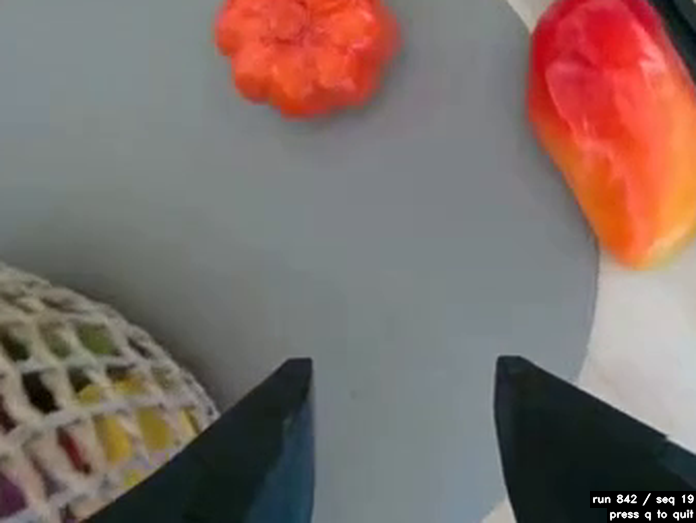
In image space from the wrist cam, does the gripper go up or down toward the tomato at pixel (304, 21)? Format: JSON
{"answer": "up"}
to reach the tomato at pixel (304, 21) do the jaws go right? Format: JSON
{"answer": false}
